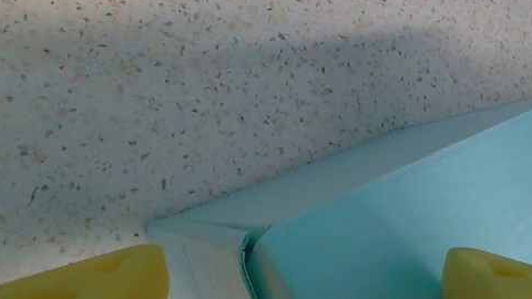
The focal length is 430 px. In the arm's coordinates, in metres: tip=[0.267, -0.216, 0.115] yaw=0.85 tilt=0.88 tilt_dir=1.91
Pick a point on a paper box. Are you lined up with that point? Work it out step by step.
Paper box: at (306, 271)
Where the gripper would land if lowered vertically: (303, 269)
Gap right in the image: about -0.004 m
Gap up in the image: about 0.000 m
Image right, in the arm's axes = (cos(yaw), sin(yaw)) = (cos(0.85), sin(0.85)) = (0.660, 0.751)
Image up, in the arm's axes = (-sin(yaw), cos(yaw)) = (-0.751, 0.660)
Move = gap right * image right + gap up * image up = -0.004 * (0.660, 0.751) + 0.000 * (-0.751, 0.660) = (-0.003, -0.003) m
New position = tip + move = (0.267, -0.216) + (-0.003, -0.003) = (0.264, -0.219) m
Length of the move = sqrt((-0.003)^2 + (-0.003)^2) = 0.004 m
Lined up (within 0.02 m)? 0.004 < 0.02, so yes
